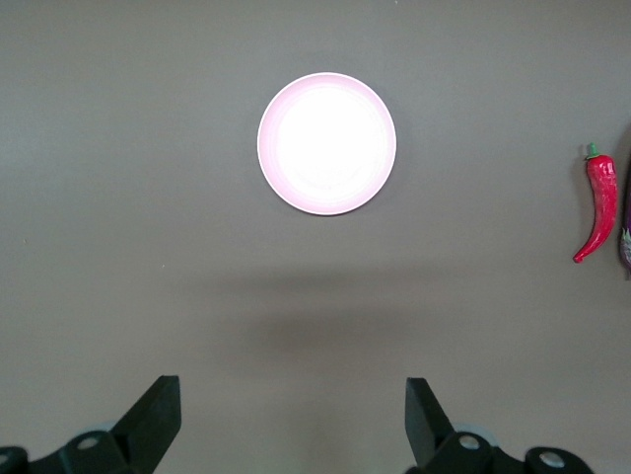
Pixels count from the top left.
> Tell me the distance from the viewpoint to the surface at x=343, y=107. Reply in plain English.
The range from the camera to the surface at x=343, y=107 is 21.5 inches.
> What's nearer the camera in this picture, the surface at x=301, y=168 or the surface at x=563, y=458? Reply in plain English.
When the surface at x=301, y=168 and the surface at x=563, y=458 are compared by distance to the camera, the closer is the surface at x=563, y=458.
> From the camera, how far is the surface at x=366, y=145? Reply in plain English.
Measured from the camera, the surface at x=366, y=145 is 21.8 inches away.
> Can you tell how far the surface at x=324, y=412 is from the camera? Reply in plain English.
Measured from the camera, the surface at x=324, y=412 is 24.7 inches away.
> What's the z-distance of the surface at x=33, y=259 from the camera? Reply in plain English.
The surface at x=33, y=259 is at a depth of 23.6 inches.
> Where along the depth axis is the surface at x=586, y=54, counting from the camera? Reply in plain English.
From the look of it, the surface at x=586, y=54 is 21.3 inches from the camera.
